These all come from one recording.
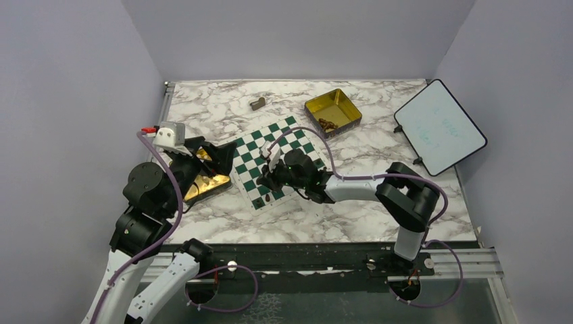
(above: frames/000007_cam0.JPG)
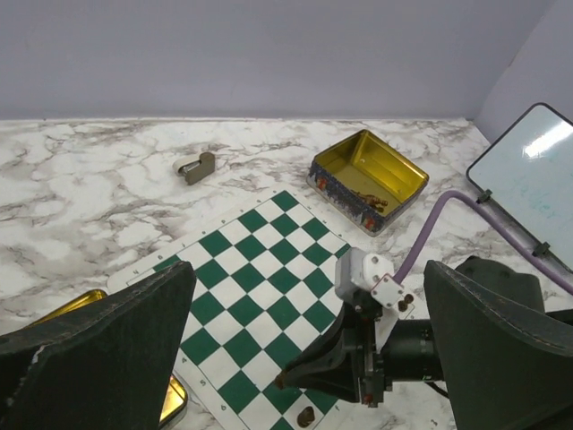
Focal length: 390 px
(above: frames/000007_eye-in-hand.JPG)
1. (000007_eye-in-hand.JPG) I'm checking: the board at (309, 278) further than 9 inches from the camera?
yes
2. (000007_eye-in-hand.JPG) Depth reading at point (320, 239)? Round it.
25 inches
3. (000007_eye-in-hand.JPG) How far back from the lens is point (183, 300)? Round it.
6 inches
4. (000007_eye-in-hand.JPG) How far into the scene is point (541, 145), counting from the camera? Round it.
29 inches
